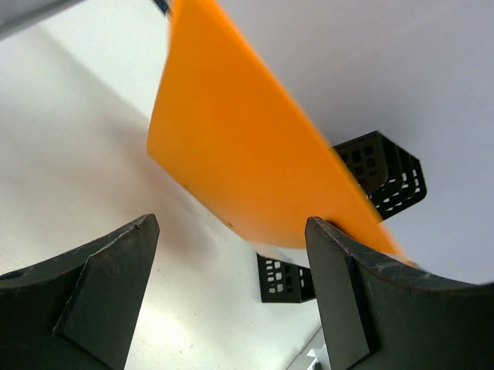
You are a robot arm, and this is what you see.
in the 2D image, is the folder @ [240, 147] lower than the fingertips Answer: No.
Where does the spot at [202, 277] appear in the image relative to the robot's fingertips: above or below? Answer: Below.
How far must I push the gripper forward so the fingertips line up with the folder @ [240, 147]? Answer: 3.5in.
